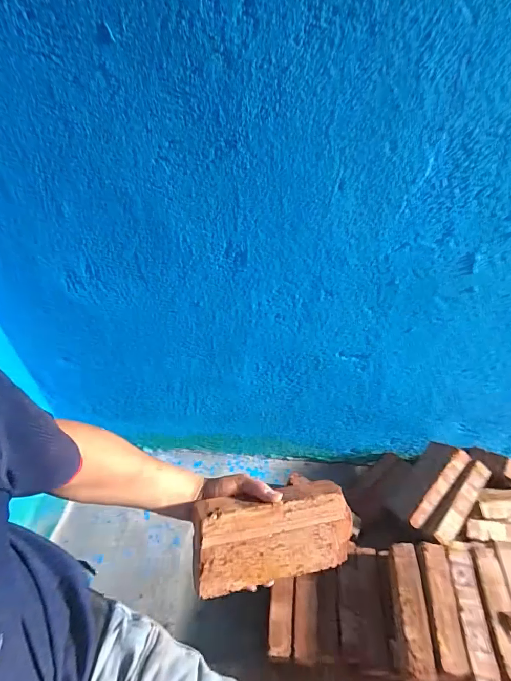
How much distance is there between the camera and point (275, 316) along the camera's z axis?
76.2 centimetres

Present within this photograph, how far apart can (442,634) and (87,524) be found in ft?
2.923

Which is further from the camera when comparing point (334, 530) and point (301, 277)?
point (301, 277)

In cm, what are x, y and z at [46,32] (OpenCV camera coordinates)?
(-28.2, -41.5, 47.9)

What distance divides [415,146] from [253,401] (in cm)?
67.5

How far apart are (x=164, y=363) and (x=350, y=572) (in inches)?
25.62

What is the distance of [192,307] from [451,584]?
0.779 m

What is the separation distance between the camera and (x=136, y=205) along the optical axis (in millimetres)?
625

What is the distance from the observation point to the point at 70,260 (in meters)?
0.716

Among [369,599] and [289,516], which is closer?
[289,516]

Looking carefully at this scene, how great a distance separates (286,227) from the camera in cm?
63.5

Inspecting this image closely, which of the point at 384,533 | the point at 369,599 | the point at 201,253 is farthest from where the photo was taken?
the point at 384,533

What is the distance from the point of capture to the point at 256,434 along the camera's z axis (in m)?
1.070

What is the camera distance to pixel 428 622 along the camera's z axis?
0.669 metres

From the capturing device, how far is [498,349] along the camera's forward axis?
77.1cm

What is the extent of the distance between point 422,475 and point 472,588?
0.276m

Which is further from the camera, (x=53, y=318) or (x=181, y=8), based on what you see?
(x=53, y=318)

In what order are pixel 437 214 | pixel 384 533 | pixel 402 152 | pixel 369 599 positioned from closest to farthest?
1. pixel 402 152
2. pixel 437 214
3. pixel 369 599
4. pixel 384 533

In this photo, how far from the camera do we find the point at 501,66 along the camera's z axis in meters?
0.466

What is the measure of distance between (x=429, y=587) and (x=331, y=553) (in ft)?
1.294

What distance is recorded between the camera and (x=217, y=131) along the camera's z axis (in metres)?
0.546

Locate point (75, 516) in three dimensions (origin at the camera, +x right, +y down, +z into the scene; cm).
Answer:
(-51.4, 50.2, 101.2)

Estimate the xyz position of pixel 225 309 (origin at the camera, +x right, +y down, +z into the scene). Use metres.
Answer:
(-0.064, -0.066, 0.762)
